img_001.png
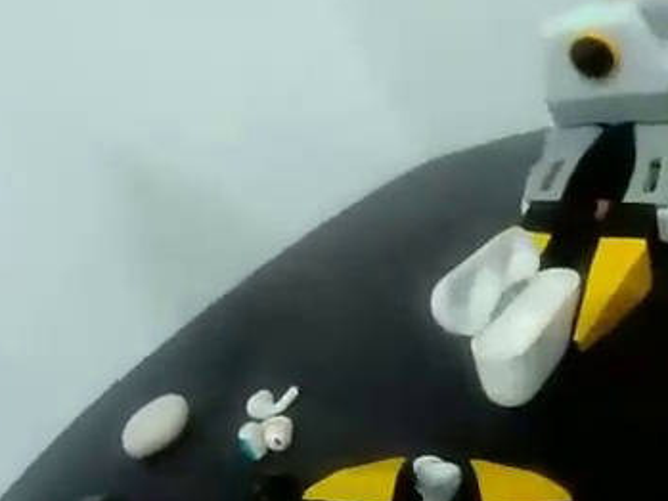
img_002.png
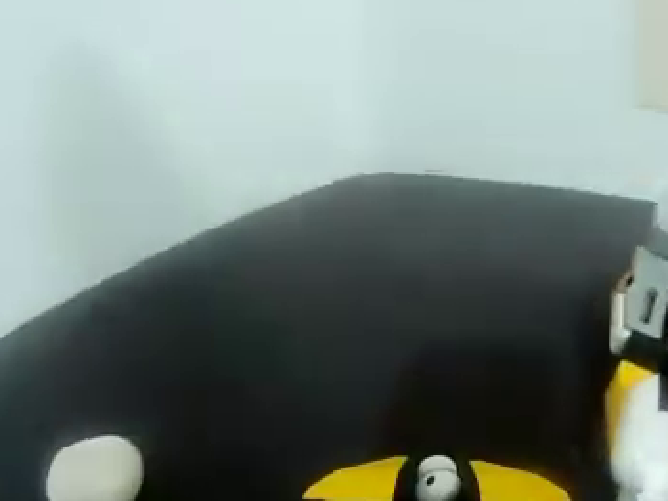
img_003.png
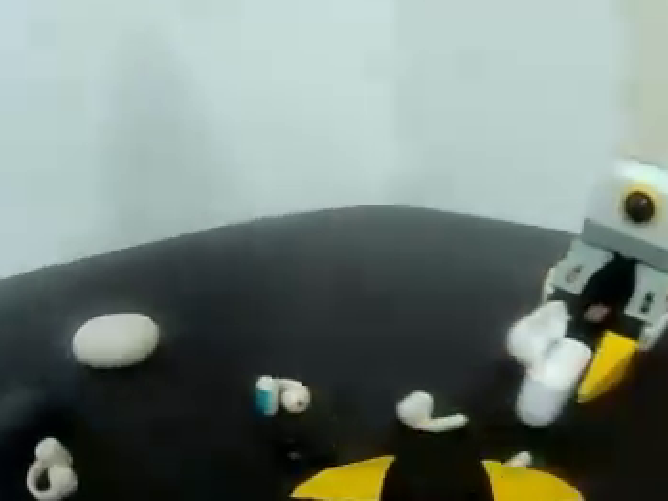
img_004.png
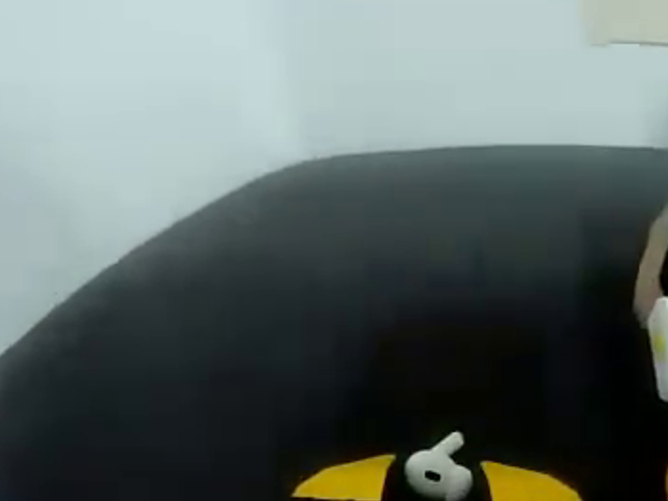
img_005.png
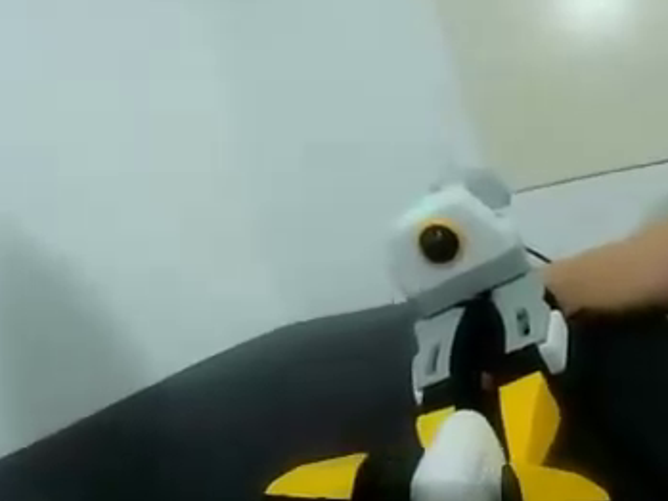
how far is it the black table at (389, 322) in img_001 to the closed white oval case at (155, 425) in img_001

0.182 m

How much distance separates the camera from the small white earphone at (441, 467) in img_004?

0.106 m

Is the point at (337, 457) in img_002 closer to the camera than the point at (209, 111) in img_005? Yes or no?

yes

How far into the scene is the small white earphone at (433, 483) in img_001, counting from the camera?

0.105 m

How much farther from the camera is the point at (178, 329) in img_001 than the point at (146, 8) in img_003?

0.133 m

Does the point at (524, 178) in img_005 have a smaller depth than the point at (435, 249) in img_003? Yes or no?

no

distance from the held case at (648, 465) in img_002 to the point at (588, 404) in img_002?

0.080 m

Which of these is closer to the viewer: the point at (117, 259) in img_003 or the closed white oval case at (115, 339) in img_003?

the closed white oval case at (115, 339) in img_003

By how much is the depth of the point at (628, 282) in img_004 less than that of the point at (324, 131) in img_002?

0.570 m

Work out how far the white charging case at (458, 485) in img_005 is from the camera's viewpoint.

0.088 m

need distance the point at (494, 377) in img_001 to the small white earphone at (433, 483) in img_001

0.040 m

